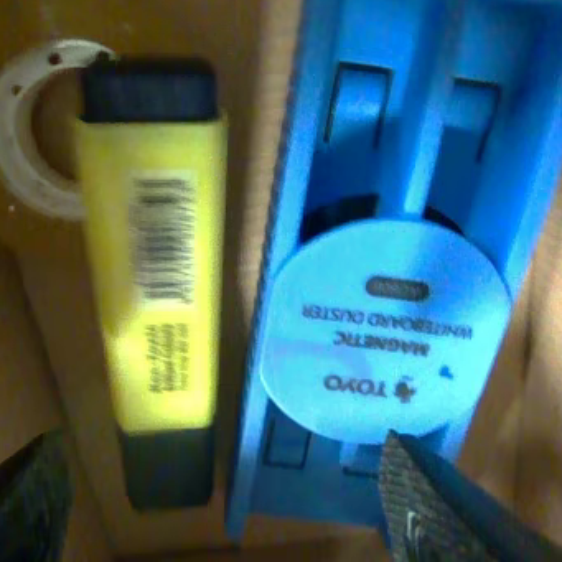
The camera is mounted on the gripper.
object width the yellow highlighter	0.024 meters
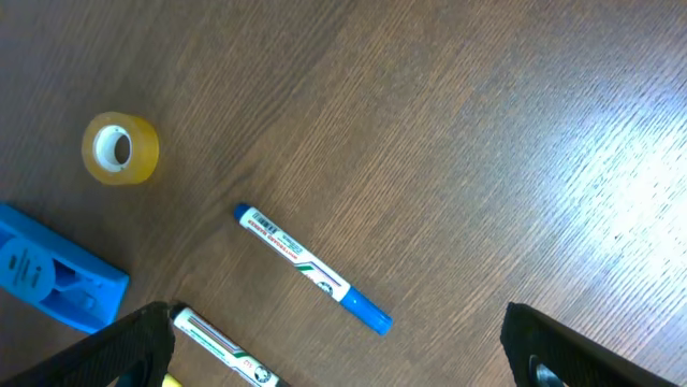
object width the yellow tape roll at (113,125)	0.058 meters
